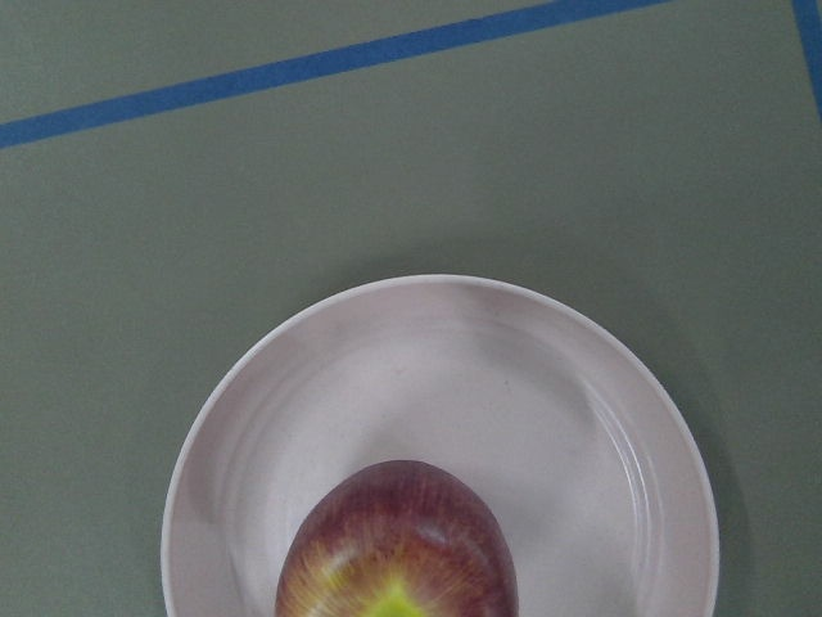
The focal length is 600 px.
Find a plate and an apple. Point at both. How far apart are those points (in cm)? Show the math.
Plate: pixel (478, 378), depth ≈ 23.8 cm
Apple: pixel (401, 543), depth ≈ 16.9 cm
Difference in the image plane ≈ 4.9 cm
Depth difference = 23.8 - 16.9 = 6.9 cm
Total distance = √(difference in the image plane² + depth difference²) = √(4.9² + 6.9²) = 8.5 cm
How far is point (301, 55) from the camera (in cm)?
24.5
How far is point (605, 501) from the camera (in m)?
0.236
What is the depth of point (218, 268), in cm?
24.5
